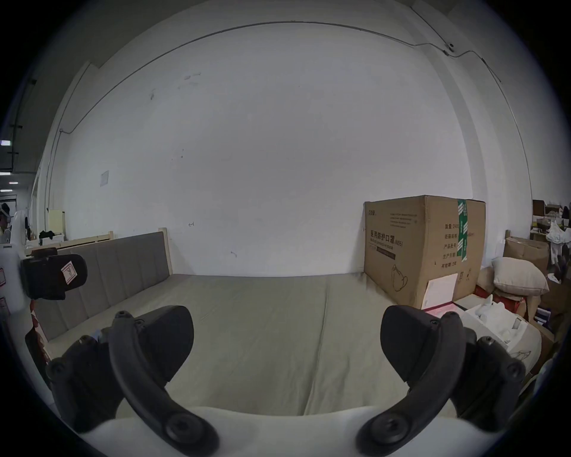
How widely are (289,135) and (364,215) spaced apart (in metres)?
0.758

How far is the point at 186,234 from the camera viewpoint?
1.157 meters

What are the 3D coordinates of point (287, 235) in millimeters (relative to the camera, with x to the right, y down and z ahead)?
(15, 45, 1121)

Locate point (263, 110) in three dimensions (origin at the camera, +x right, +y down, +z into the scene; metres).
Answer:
(-0.166, -0.873, 1.047)

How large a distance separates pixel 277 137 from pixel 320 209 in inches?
23.04

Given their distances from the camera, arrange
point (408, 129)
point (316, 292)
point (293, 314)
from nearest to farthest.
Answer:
point (293, 314), point (316, 292), point (408, 129)

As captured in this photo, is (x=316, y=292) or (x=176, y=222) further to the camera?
(x=176, y=222)

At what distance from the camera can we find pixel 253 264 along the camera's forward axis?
3.772 feet

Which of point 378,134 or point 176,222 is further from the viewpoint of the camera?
point 176,222

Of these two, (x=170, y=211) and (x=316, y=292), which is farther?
(x=170, y=211)

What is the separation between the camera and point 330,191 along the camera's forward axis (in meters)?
1.082

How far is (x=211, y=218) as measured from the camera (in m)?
1.135

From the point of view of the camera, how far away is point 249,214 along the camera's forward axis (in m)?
1.121

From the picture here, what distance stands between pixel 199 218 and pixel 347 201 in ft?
3.477

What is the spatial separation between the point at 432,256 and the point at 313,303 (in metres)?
0.567

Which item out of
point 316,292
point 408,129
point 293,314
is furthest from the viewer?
point 408,129

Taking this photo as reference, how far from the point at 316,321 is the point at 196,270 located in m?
1.002

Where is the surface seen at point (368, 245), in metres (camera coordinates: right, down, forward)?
(0.556, 0.113, 1.044)

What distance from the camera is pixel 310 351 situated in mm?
435

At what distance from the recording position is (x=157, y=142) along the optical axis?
1102 millimetres

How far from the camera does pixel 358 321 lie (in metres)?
0.562

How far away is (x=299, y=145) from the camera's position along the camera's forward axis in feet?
3.487

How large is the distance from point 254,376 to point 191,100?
1.844m
